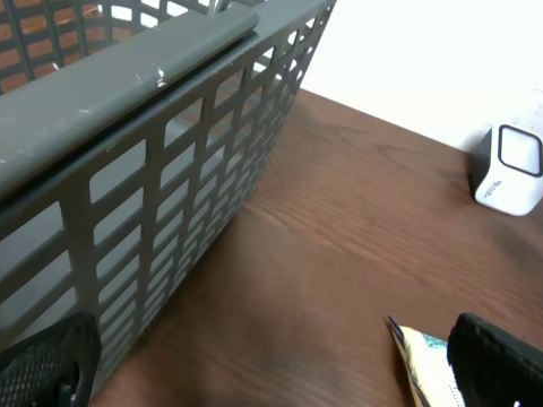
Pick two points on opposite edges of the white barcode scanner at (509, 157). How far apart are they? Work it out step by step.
Physical size ≈ 13.5 cm
Opposite edges: (509, 126), (509, 213)
Size in the image = 213 − 126 = 87 px
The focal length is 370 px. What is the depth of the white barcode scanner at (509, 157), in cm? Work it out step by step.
Depth = focal length × physical size / size in the image = 370 × 13.5 / 87 = 57.4 cm
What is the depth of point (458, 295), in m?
0.423
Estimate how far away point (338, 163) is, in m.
0.538
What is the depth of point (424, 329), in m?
0.380
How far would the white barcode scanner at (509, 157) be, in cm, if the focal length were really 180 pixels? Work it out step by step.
Depth = focal length × physical size / size in the image = 180 × 13.5 / 87 = 27.9 cm
